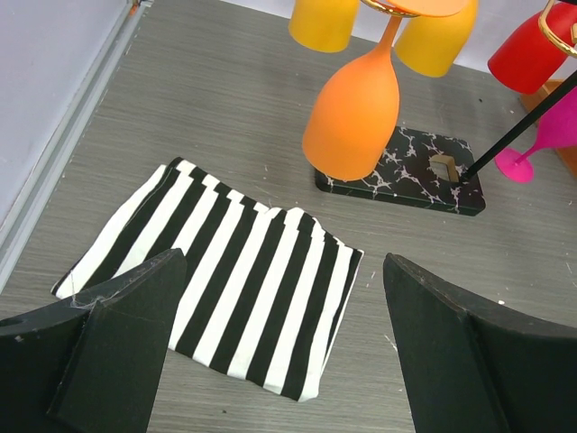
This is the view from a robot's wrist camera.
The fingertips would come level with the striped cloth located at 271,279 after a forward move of 124mm.
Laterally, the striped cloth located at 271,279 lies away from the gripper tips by 18mm to the left.
